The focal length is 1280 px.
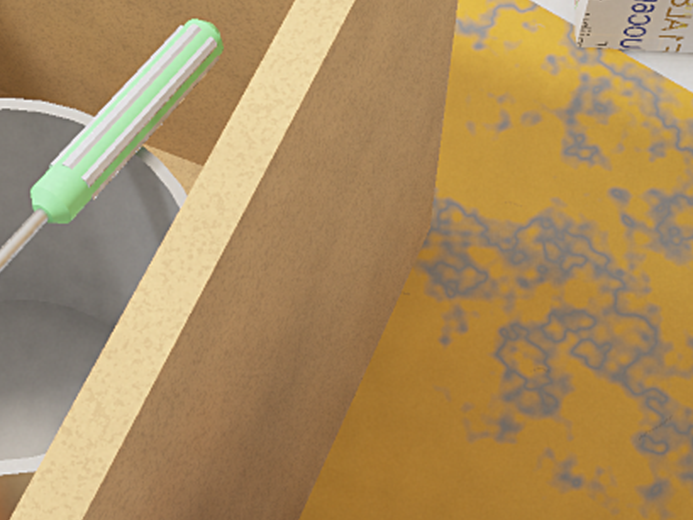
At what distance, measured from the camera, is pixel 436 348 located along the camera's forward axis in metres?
0.45

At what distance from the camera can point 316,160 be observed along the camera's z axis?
257mm

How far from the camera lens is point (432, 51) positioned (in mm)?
339

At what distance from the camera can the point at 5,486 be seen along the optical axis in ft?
0.86

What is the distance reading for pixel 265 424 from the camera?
0.31 metres

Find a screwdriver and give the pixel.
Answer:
[83,168]

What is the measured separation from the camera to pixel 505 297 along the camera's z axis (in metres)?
0.46

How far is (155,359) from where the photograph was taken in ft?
0.68
